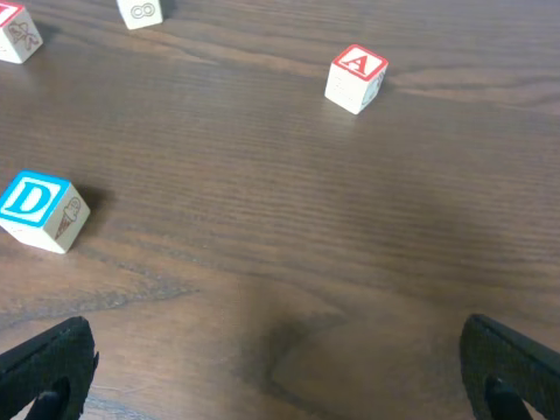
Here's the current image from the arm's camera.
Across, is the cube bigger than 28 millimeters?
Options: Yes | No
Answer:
Yes
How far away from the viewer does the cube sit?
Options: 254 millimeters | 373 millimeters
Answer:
254 millimeters
